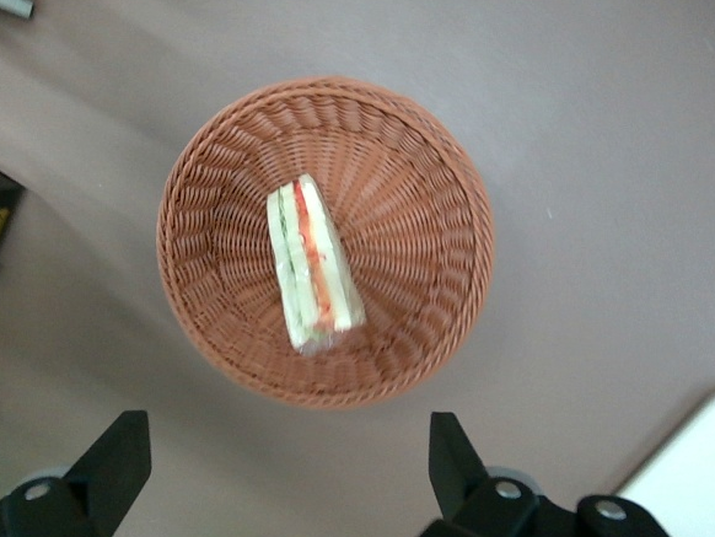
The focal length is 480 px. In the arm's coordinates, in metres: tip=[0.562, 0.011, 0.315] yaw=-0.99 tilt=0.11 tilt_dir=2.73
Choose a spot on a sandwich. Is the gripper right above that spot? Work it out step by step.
Sandwich: at (315, 266)
Going straight down, the gripper lands at: (336, 271)
Gap right in the picture ≈ -0.017 m
Gap up in the picture ≈ 0.003 m
Picture right, in the arm's axes = (cos(yaw), sin(yaw)) = (cos(-0.99), sin(-0.99)) = (0.549, -0.836)
Picture up, in the arm's axes = (-sin(yaw), cos(yaw)) = (0.836, 0.549)
Move = gap right × picture right + gap up × picture up = -0.017 × (0.549, -0.836) + 0.003 × (0.836, 0.549) = (-0.007, 0.016) m
Goal = tip + move = (0.562, 0.011) + (-0.007, 0.016) = (0.555, 0.027) m
Length of the move = √((-0.007)² + 0.016²) = 0.017 m
Lined up (within 0.02 m)? 0.017 < 0.02, so yes
